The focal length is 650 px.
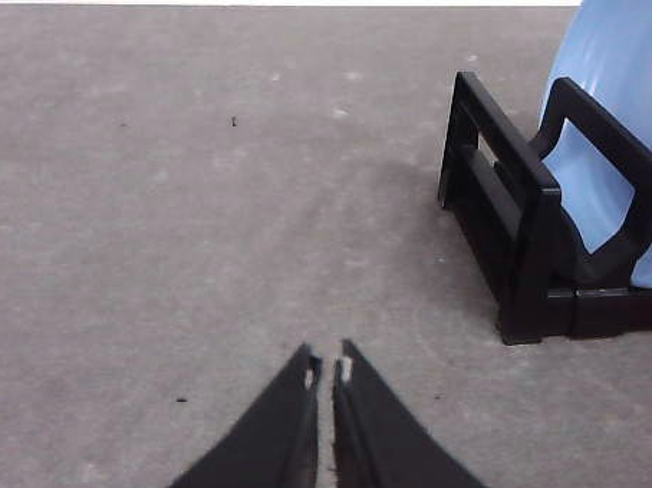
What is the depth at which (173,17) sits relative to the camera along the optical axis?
0.64m

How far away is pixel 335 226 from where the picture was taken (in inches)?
13.99

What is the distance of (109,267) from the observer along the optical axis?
323mm

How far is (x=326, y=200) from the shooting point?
14.84 inches

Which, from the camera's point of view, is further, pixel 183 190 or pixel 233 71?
pixel 233 71

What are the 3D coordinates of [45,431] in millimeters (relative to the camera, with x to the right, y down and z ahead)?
(-103, 69, 246)

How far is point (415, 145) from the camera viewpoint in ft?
1.42

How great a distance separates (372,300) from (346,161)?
13.2 centimetres

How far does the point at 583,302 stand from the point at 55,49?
1.589 feet

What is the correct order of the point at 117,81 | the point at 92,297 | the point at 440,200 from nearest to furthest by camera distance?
the point at 92,297 → the point at 440,200 → the point at 117,81

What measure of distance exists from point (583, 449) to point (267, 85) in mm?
359

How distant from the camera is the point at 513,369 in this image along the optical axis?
0.903ft

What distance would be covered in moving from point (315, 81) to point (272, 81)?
0.113 ft

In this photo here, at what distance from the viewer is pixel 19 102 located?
1.549ft

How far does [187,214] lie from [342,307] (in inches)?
4.41

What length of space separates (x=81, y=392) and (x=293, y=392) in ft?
0.61

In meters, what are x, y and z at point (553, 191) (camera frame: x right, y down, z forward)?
(0.085, -0.020, 0.244)

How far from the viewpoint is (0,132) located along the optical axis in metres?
0.43

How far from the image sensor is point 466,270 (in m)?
0.33

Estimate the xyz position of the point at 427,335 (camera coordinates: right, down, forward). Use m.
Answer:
(0.045, 0.040, 0.290)

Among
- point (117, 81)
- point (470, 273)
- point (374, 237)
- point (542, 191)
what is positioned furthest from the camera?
point (117, 81)

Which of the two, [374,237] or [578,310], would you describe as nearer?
[578,310]
